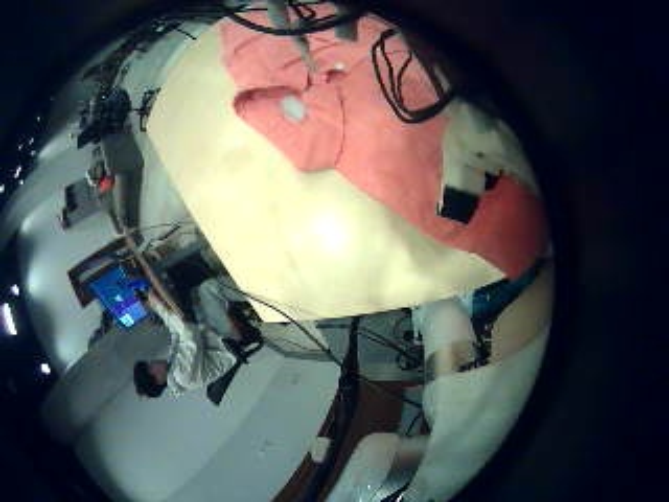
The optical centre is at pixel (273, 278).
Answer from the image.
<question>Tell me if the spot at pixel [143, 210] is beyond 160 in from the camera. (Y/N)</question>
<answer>N.</answer>
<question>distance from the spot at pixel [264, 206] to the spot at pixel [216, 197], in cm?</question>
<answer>Close to 12.4 cm.</answer>
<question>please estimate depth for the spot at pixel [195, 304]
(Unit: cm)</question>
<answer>Close to 124.7 cm.</answer>
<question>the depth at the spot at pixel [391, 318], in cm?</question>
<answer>Somewhere near 39.8 cm.</answer>
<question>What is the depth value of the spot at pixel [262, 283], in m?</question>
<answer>Estimated at 0.367 m.</answer>
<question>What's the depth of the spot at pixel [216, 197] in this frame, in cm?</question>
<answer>29.8 cm or so.</answer>
